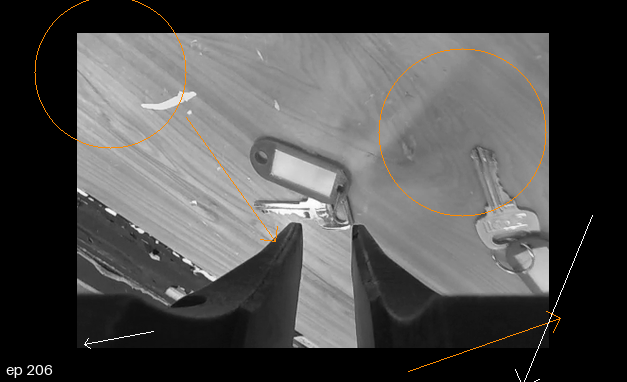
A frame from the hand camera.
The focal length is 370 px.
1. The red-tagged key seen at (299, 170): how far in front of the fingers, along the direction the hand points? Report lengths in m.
0.032
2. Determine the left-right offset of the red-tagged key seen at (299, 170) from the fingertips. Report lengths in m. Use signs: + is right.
-0.013
